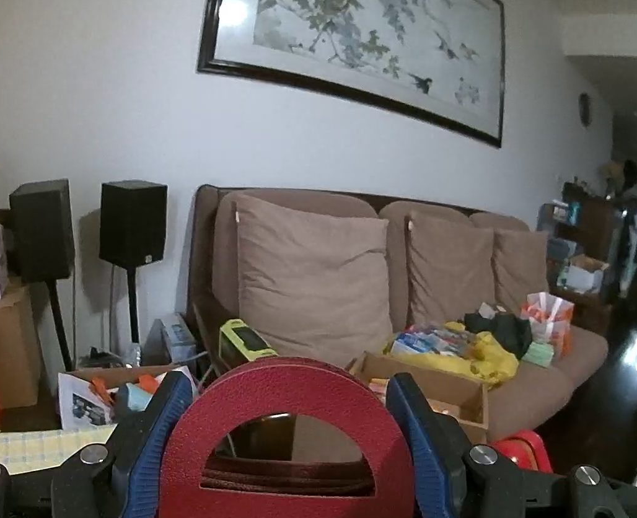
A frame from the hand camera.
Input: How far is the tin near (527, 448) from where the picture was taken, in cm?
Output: 18.6 cm.
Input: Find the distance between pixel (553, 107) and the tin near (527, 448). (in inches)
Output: About 118.0 in, straight-line.
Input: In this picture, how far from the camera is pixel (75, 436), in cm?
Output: Roughly 44.0 cm from the viewpoint.
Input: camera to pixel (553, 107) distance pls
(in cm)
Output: Its depth is about 233.6 cm.
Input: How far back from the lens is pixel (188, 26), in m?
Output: The camera is 1.048 m from pixel (188, 26).
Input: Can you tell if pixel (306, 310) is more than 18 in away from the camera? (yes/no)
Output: Yes
